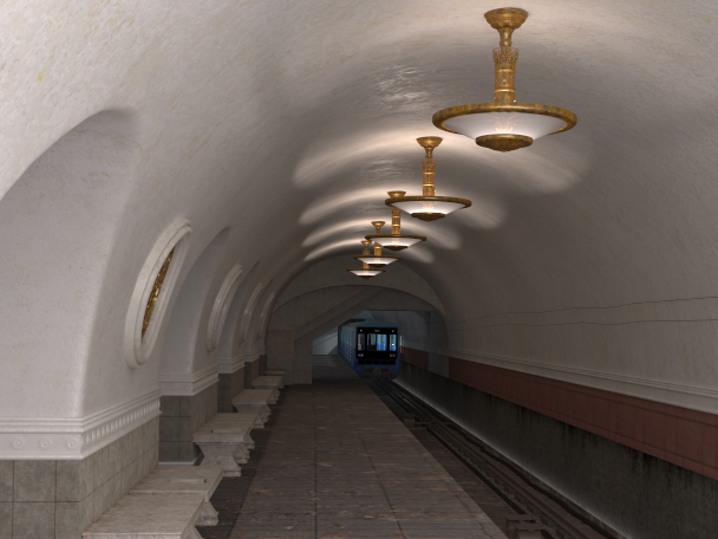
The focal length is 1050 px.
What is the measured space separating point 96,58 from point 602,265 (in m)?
10.2

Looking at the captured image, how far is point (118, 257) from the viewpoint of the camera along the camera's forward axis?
674 centimetres

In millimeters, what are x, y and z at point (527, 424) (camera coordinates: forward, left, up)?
(20594, -3354, -3097)

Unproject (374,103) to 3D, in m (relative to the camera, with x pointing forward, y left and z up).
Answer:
(9.76, -0.15, 1.53)

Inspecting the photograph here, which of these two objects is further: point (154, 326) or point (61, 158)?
point (154, 326)

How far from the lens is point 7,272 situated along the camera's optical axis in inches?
254

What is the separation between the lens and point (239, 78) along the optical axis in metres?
6.50

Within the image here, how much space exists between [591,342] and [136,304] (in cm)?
924

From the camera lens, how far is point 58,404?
6.58m

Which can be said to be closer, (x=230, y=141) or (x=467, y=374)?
(x=230, y=141)

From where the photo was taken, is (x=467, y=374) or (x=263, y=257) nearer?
(x=263, y=257)

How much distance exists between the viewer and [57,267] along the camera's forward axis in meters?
6.46

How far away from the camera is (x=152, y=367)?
30.8ft

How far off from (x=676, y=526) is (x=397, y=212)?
7.07 metres

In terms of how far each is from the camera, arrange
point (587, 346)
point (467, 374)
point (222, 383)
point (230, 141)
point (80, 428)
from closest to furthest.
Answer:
point (80, 428) < point (230, 141) < point (587, 346) < point (222, 383) < point (467, 374)

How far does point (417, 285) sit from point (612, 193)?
20.2 m

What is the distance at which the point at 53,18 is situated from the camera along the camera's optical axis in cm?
369

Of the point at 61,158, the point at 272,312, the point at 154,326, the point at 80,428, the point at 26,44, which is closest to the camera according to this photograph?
the point at 26,44

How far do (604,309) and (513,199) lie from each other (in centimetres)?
199

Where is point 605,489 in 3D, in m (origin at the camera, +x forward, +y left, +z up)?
(14.93, -3.59, -3.21)

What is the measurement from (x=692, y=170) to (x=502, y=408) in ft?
48.7

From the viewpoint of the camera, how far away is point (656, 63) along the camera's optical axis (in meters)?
7.63

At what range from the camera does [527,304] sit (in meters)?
19.3
